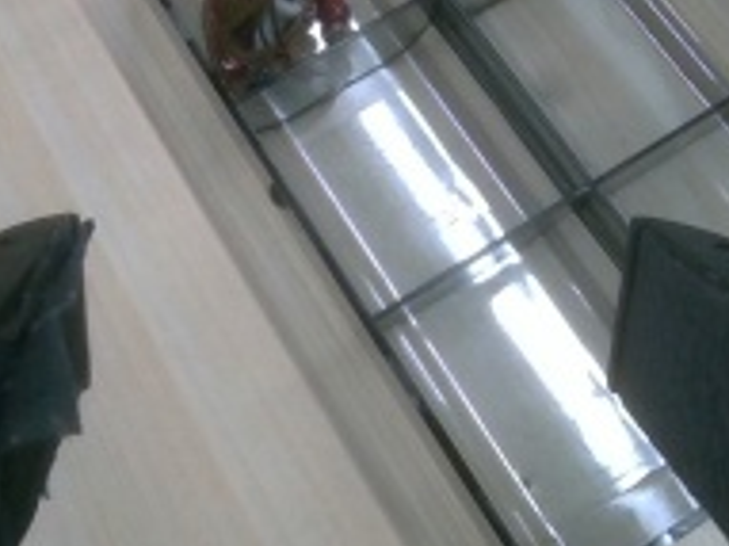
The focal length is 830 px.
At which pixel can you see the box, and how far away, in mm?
(612,135), 212 mm

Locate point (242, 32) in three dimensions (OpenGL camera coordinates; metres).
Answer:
(-0.030, 0.058, -0.196)

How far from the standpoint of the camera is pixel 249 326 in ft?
0.66

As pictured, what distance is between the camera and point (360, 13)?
217 millimetres

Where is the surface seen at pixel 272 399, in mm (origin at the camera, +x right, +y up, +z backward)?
(-22, -30, -198)

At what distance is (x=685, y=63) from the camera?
21.7 centimetres

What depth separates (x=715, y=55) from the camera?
0.22 metres

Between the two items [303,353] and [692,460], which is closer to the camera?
[692,460]

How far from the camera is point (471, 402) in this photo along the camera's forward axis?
7.84 inches

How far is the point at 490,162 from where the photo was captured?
0.21 meters

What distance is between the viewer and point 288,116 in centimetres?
20.9

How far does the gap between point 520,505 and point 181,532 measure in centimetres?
7.7

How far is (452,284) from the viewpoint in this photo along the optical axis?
20.3 centimetres

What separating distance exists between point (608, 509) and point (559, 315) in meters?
0.04

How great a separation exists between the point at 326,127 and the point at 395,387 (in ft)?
0.22

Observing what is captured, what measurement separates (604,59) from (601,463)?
10.0 centimetres

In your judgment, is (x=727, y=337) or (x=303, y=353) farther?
(x=303, y=353)

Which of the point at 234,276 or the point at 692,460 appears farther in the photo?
the point at 234,276
